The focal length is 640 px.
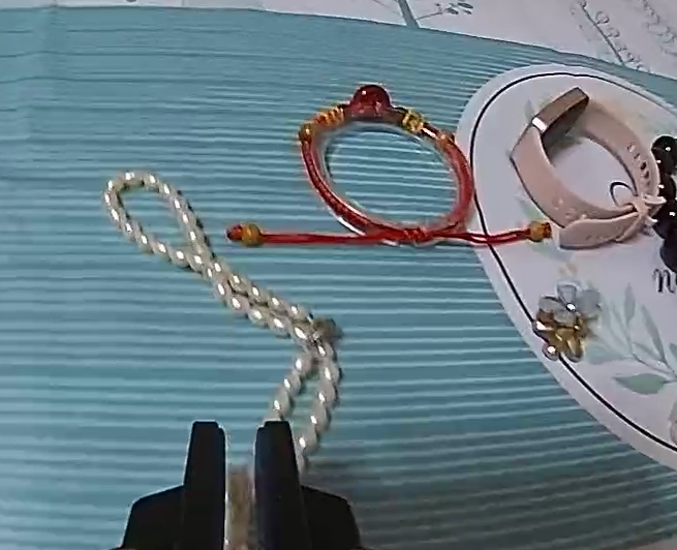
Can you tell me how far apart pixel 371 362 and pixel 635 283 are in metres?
0.111

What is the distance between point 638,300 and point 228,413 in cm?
15.0

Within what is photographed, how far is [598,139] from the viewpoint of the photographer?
25.7 cm

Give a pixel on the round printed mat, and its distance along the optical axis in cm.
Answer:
(625, 368), 19.4 cm

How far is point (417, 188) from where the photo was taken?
0.709ft

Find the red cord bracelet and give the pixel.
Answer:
(382,182)

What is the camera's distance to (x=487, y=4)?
0.306 metres

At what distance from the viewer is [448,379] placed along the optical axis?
0.177 m

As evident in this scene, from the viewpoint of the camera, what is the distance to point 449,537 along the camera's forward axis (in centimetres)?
15.1

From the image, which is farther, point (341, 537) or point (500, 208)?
point (500, 208)

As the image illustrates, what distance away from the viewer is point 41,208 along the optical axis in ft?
0.579

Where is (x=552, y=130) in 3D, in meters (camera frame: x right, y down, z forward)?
(0.083, -0.054, 0.229)

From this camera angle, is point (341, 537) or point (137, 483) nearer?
point (341, 537)

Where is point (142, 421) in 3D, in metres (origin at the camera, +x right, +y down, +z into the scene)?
(-0.048, 0.036, 0.149)

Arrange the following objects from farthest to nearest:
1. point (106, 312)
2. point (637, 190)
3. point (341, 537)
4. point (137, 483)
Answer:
point (637, 190) > point (106, 312) > point (137, 483) > point (341, 537)

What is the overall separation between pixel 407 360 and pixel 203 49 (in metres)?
0.145

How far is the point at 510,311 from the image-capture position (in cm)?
19.5

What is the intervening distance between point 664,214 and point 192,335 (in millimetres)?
185

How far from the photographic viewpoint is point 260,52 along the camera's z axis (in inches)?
9.46

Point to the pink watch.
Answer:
[579,192]

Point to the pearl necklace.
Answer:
(222, 285)
